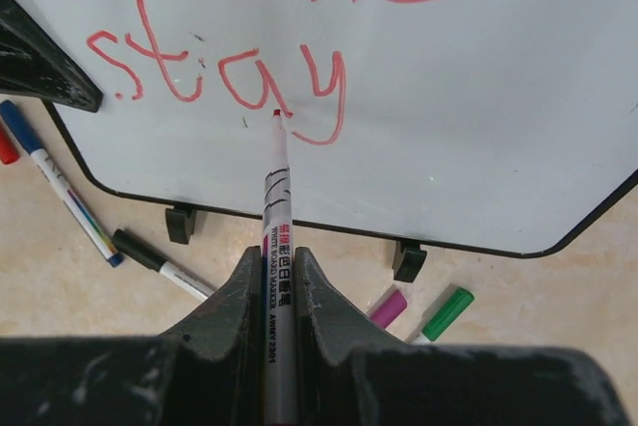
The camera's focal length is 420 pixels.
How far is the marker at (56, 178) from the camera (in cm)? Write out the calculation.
Physical span ≈ 14.1 cm
Endpoints: (2, 102), (117, 265)
Apparent span = sqrt((117 - 2)^2 + (265 - 102)^2) = 199 px
Depth = focal length * physical span / apparent span = 420 * 14.1 / 199 = 29.8 cm
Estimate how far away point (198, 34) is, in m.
0.172
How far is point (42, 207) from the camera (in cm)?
30.6
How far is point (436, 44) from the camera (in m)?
0.157
